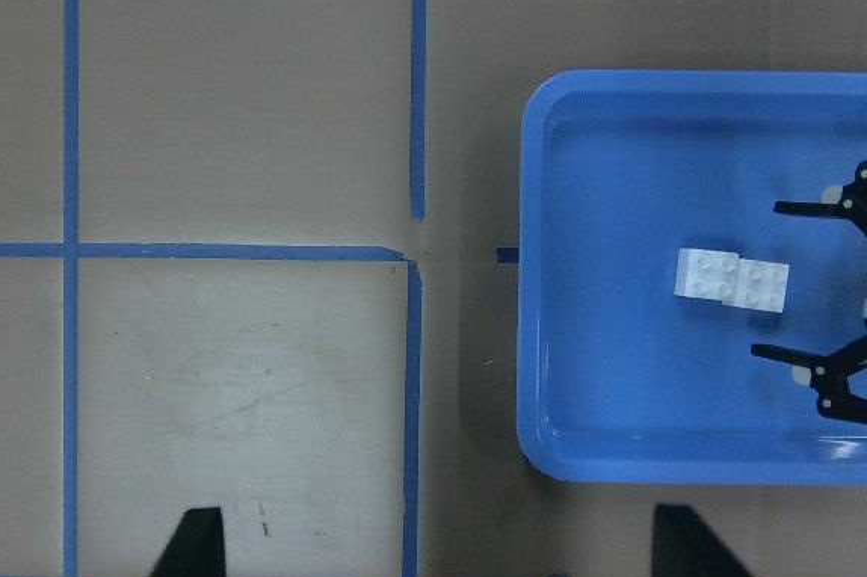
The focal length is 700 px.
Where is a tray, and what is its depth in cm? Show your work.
Pixel: (644, 387)
Edges: (691, 482), (697, 73)
Apparent size = sqrt((697 - 691)**2 + (482 - 73)**2) = 409 px
Actual size ~ 26.3 cm
Depth = focal length * actual size / apparent size = 700 * 26.3 / 409 = 45.0 cm
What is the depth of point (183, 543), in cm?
12.8
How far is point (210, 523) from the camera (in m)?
0.136
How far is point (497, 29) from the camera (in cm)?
47.9
